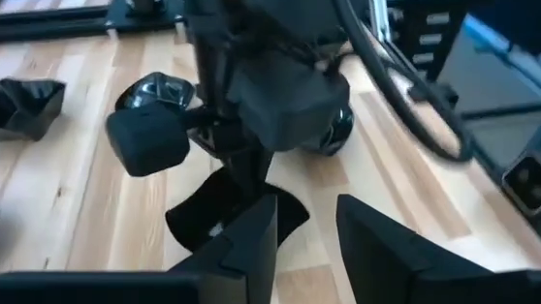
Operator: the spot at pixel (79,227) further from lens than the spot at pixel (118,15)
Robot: no
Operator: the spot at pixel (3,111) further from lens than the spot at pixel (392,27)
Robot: no
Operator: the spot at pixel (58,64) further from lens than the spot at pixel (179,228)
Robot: yes
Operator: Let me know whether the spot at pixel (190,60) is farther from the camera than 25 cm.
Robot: yes
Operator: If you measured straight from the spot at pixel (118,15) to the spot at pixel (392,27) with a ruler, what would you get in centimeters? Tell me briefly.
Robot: Close to 48.5 cm.
